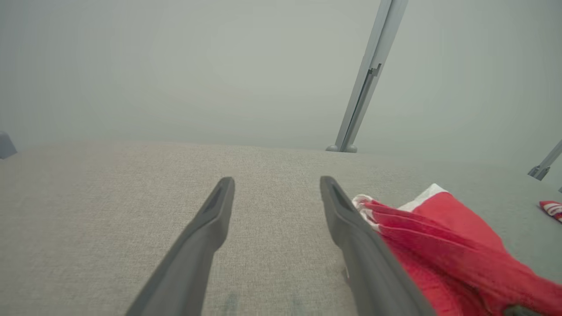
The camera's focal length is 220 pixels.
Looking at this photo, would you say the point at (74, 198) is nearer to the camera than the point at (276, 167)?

yes

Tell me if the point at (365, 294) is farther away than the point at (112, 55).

no

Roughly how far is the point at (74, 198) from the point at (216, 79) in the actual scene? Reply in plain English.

Straight line: 432 mm.

